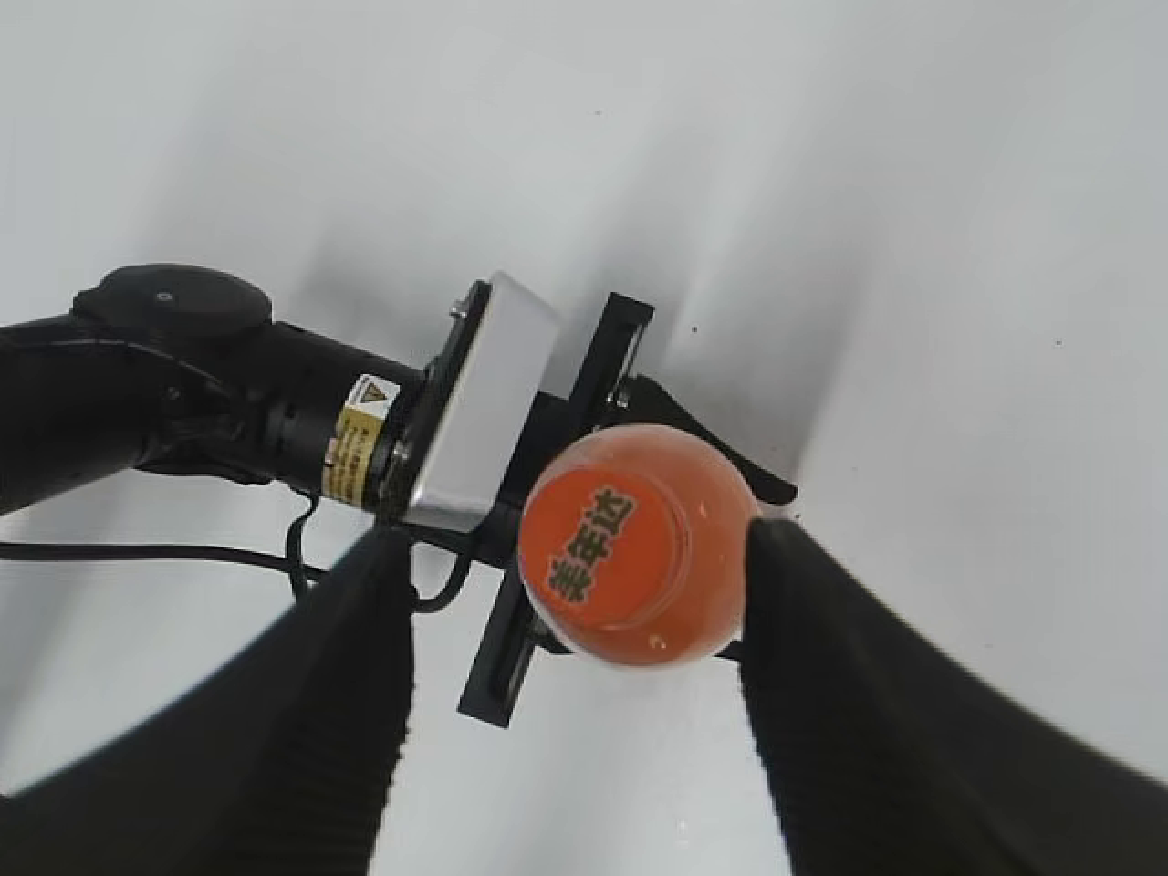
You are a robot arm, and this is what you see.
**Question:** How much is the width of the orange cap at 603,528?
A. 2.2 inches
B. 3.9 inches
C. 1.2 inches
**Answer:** C

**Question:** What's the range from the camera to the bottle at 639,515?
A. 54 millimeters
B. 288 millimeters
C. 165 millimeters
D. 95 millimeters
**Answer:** C

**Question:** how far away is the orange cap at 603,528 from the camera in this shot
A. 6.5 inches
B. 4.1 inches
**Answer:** A

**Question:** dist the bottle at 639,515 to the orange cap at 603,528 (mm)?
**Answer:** 7 millimeters

